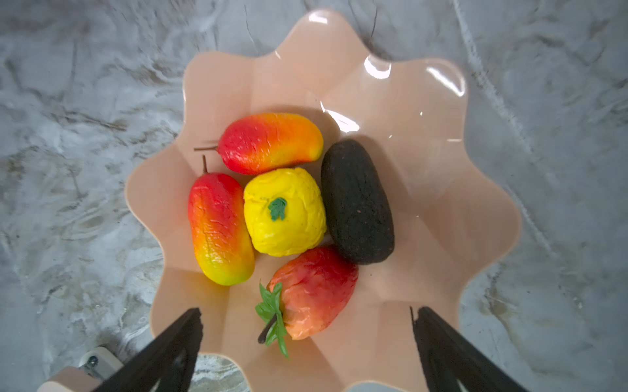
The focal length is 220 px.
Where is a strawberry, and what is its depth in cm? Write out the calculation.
Location: (314, 291)
Edges: (264, 329), (348, 261)
Apparent span = sqrt((348 - 264)**2 + (329 - 261)**2) = 108 px
Actual span ~ 7.3 cm
Depth = focal length * actual span / apparent span = 220 * 7.3 / 108 = 14.9 cm
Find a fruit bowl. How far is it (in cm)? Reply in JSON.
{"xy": [442, 237], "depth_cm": 16.1}
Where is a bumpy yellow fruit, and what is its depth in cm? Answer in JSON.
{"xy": [283, 212], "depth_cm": 14.6}
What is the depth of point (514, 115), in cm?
20.2
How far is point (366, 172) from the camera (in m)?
0.16
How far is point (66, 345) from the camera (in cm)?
22.1
